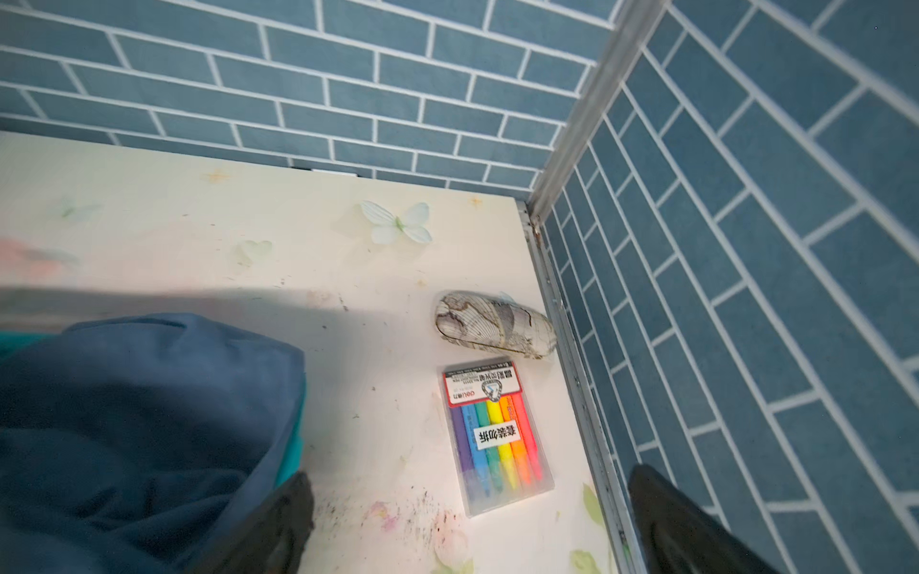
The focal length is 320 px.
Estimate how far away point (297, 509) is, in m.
0.086
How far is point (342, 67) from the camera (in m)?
0.412
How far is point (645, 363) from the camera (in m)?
0.368
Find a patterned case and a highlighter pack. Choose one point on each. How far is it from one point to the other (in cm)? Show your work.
Patterned case: at (492, 323), depth ~ 39.9 cm
Highlighter pack: at (494, 431), depth ~ 35.6 cm
Gap across the image ~ 10.8 cm
Depth gap = 39.9 - 35.6 = 4.3 cm
Total distance = sqrt(gap across the image**2 + depth gap**2) = sqrt(10.8**2 + 4.3**2) = 11.6 cm
